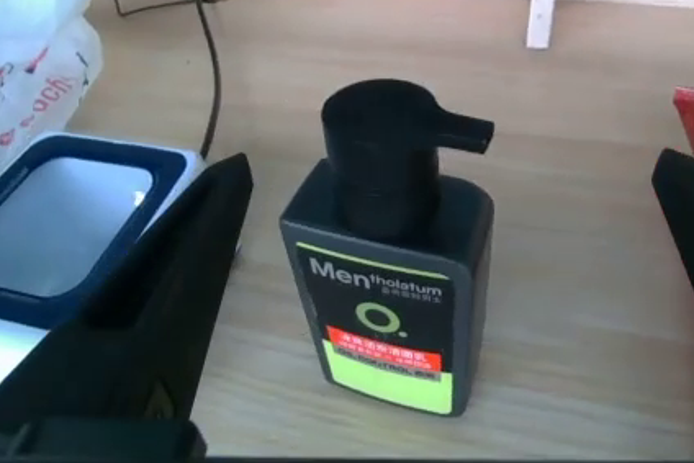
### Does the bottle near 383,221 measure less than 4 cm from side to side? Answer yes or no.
No.

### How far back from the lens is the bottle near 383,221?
Around 15.4 cm.

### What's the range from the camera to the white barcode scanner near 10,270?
Around 20.9 cm.

